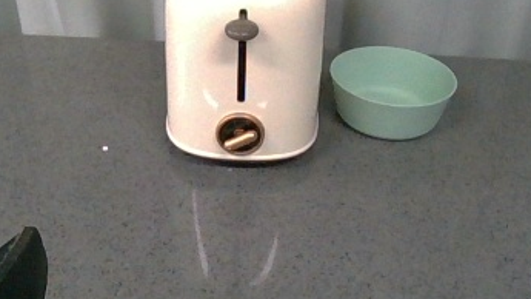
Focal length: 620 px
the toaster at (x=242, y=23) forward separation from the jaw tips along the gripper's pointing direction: 34 cm
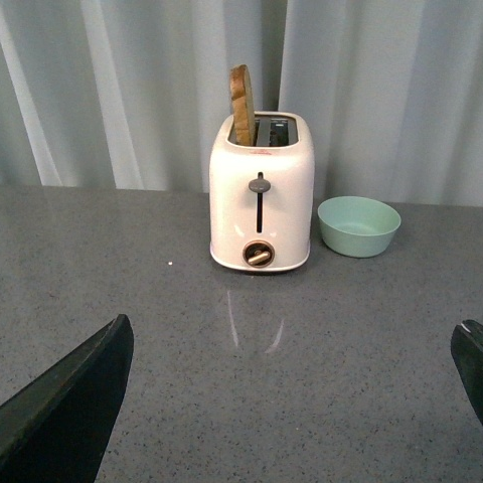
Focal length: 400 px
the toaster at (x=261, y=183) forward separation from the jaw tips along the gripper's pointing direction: 33 cm
